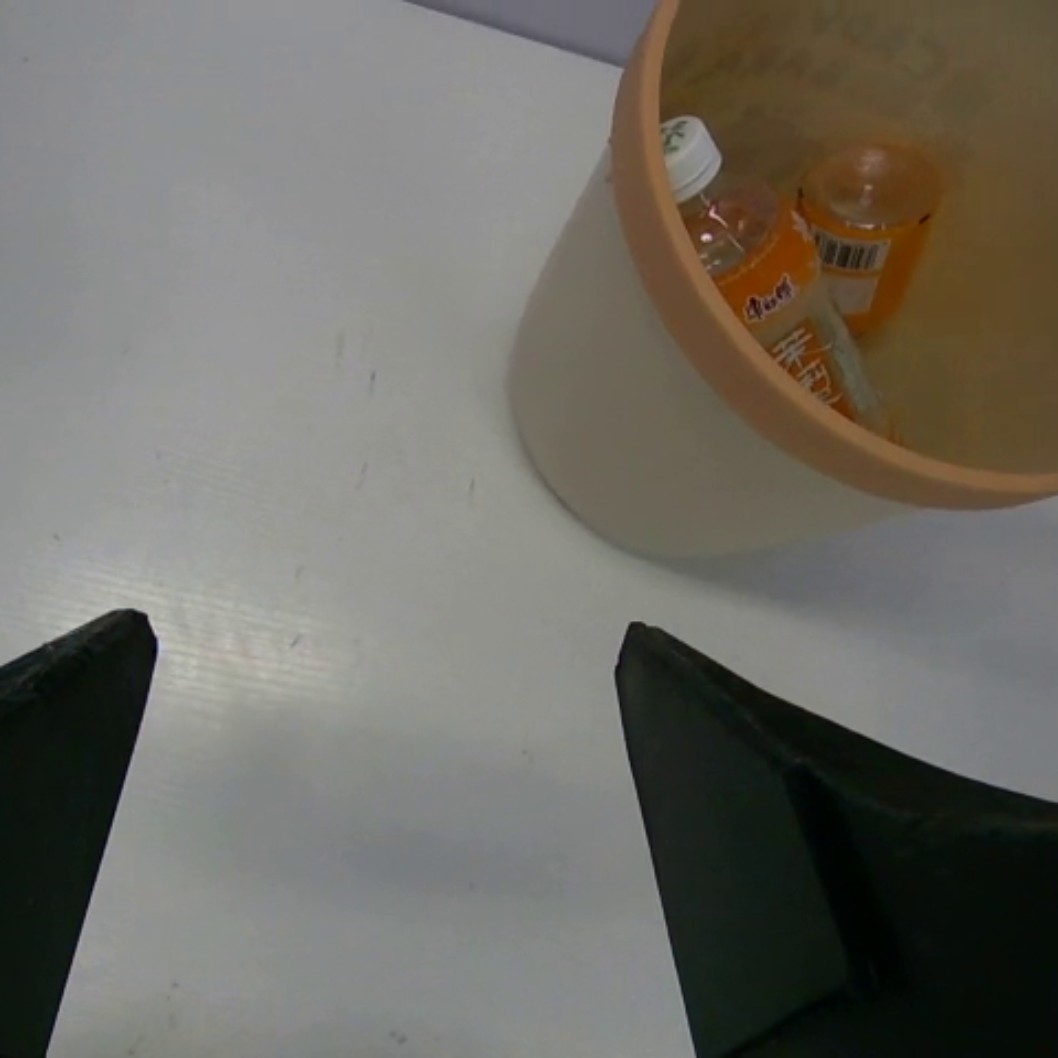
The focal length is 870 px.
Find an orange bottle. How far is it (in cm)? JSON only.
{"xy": [869, 199], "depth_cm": 40.1}
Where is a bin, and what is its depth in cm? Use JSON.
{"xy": [664, 424], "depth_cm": 33.4}
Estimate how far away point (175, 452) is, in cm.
48.3
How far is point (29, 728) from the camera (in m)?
0.103
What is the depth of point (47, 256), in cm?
49.2
